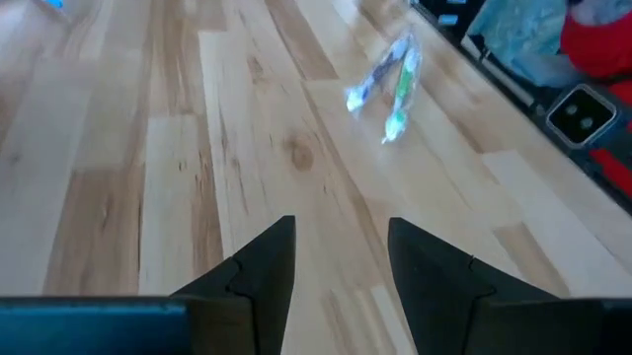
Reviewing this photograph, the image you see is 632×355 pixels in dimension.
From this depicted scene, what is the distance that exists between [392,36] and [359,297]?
13.76 inches

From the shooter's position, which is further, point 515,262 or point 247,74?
point 247,74

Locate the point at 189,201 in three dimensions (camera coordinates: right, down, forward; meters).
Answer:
(-0.083, 0.014, 0.206)

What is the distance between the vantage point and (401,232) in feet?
0.30

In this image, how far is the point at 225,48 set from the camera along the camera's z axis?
334 mm

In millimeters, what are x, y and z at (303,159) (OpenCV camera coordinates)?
(-11, -16, 246)

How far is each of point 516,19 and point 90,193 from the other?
2.57 metres

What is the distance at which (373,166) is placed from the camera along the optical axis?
0.828ft

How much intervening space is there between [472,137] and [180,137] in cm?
25.4

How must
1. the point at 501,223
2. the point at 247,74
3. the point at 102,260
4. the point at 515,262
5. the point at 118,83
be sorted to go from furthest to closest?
the point at 247,74 > the point at 118,83 > the point at 501,223 > the point at 515,262 > the point at 102,260

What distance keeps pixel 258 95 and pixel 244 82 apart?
23mm

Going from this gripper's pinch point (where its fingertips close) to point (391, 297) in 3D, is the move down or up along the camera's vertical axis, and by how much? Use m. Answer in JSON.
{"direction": "down", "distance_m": 0.049}

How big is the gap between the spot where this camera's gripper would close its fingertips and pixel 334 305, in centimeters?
8.4

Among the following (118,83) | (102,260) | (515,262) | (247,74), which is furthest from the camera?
(247,74)

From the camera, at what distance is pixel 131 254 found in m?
0.18

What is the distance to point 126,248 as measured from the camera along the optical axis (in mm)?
180

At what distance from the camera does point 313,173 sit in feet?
0.78

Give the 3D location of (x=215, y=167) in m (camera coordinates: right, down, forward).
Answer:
(-0.073, -0.009, 0.228)

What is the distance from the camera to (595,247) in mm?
231

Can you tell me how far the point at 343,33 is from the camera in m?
0.40

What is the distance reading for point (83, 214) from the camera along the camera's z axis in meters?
0.19

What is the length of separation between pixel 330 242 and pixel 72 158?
0.598 ft

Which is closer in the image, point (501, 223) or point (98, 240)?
point (98, 240)

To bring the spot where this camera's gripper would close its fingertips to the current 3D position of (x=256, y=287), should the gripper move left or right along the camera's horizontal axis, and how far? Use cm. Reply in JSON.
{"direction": "left", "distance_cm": 2.2}

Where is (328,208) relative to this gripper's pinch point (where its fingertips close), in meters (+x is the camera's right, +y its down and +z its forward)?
(-0.003, 0.000, 0.109)

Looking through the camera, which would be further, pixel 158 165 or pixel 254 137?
pixel 254 137

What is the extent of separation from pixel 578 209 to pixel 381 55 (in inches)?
9.76
